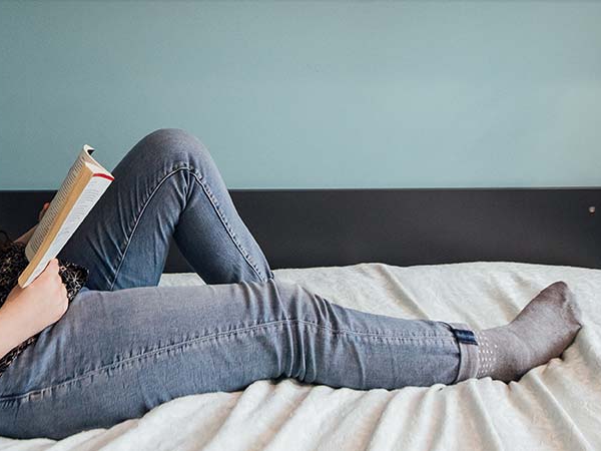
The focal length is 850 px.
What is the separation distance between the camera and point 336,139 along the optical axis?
7.14 feet

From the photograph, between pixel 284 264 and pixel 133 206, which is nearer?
pixel 133 206

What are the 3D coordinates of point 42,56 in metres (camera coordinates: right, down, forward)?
(-0.62, -0.41, 1.98)

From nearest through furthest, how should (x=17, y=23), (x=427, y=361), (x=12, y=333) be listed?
(x=12, y=333) < (x=427, y=361) < (x=17, y=23)

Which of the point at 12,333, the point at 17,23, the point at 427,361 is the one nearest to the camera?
the point at 12,333

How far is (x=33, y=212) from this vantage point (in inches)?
77.5

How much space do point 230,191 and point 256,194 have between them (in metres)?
0.06

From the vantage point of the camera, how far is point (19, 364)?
1.02 metres

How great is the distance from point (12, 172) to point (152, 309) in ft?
3.46

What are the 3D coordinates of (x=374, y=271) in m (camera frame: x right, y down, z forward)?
(0.15, 0.10, 1.94)

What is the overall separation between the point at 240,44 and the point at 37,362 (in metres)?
1.24

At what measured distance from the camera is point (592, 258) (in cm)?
232

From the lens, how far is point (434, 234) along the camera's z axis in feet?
7.25

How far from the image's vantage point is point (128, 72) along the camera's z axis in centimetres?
204

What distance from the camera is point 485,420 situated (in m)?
1.05

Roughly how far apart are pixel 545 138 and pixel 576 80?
0.16 meters

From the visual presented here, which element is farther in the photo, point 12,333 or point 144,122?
point 144,122

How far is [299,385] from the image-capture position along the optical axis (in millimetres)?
1180

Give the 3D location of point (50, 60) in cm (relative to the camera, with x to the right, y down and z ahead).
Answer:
(-60, -40, 199)

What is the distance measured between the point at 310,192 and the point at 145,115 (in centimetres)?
44

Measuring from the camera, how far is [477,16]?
222 cm

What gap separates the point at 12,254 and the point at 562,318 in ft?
2.77

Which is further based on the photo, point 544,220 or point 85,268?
point 544,220
